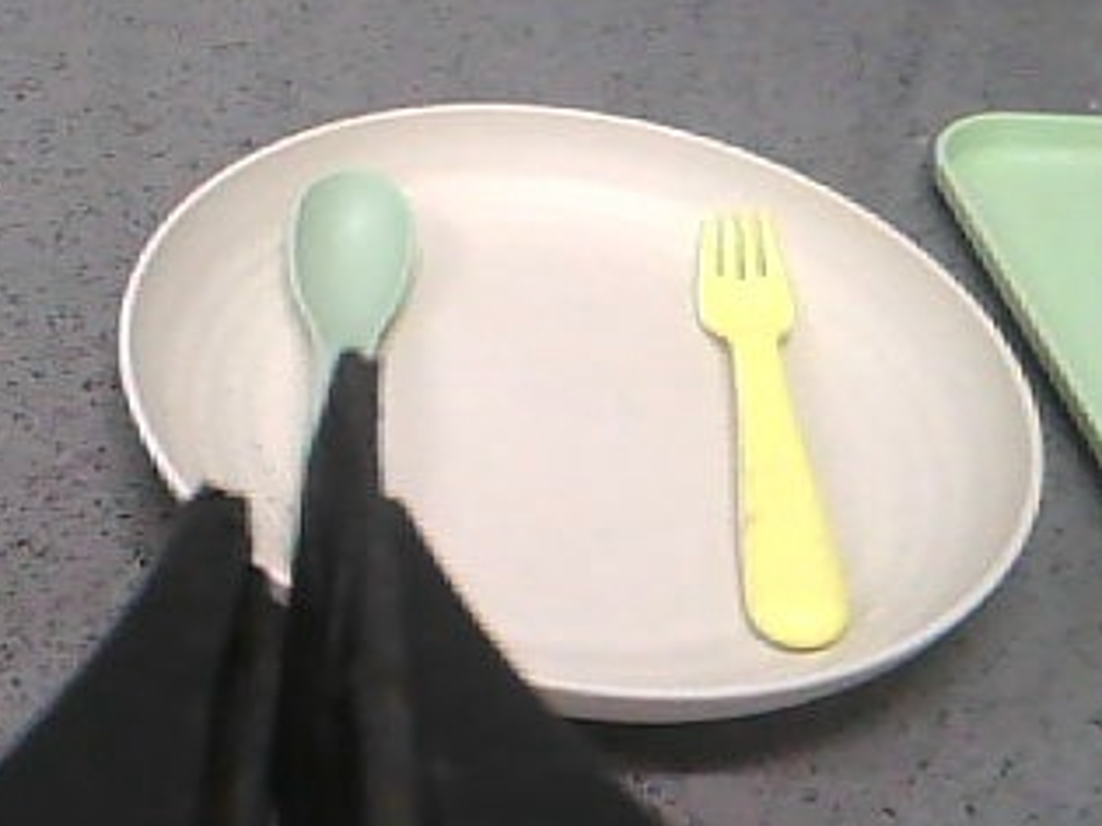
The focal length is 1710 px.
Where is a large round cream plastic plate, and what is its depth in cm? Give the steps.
Location: (557, 390)
Edge pixels: (181, 211), (990, 586)
Apparent span = √((990 - 181)² + (586 - 211)²) = 892 px
True span ≈ 21.6 cm
Depth = focal length × true span / apparent span = 1710 × 21.6 / 892 = 41.4 cm
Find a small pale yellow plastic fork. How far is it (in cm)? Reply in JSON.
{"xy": [788, 558], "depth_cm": 39.2}
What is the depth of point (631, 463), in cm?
43.1
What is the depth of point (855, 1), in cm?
65.1
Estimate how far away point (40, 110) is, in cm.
55.5
